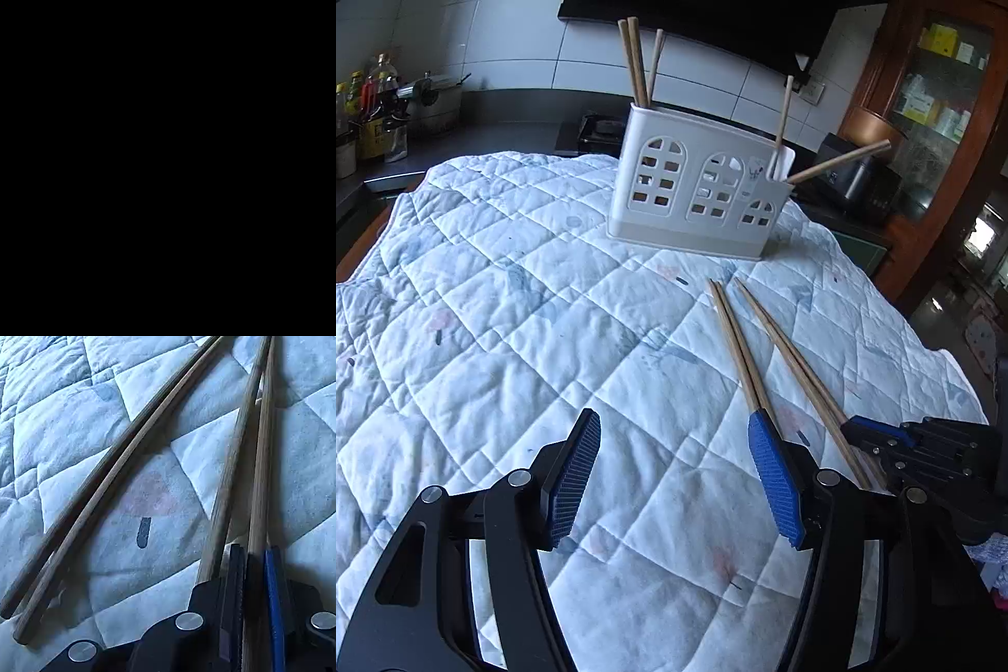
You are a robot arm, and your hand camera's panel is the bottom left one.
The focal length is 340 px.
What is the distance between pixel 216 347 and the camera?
0.213 meters

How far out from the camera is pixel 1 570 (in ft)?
0.515

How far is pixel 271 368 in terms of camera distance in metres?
0.189

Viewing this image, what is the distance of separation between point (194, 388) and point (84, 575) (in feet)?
0.404

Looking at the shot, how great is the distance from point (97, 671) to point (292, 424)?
147 millimetres

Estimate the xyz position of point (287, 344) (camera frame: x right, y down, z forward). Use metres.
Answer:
(0.078, -0.109, 0.206)

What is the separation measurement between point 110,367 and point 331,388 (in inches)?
5.96

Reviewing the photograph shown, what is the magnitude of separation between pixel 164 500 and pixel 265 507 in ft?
0.150

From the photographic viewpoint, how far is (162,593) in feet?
0.439

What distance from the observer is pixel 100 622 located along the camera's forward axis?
13.3cm

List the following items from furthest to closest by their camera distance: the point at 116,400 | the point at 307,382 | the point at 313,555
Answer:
the point at 116,400 > the point at 307,382 > the point at 313,555

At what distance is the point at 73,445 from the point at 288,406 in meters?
0.123

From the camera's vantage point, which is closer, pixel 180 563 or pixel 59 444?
pixel 180 563

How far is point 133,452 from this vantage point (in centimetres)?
17.1

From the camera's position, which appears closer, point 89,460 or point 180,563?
point 180,563

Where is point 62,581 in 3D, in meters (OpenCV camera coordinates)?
(-0.048, 0.034, 0.146)

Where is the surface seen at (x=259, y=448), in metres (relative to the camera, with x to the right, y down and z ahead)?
(0.043, -0.026, 0.157)

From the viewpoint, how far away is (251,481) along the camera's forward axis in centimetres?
15.1

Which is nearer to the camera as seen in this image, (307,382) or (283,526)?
(283,526)

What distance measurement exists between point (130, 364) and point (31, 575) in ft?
0.513

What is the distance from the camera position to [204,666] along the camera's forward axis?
7.3 centimetres

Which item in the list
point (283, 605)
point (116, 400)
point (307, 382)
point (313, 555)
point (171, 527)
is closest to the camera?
point (283, 605)

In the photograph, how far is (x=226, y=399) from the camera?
186 mm
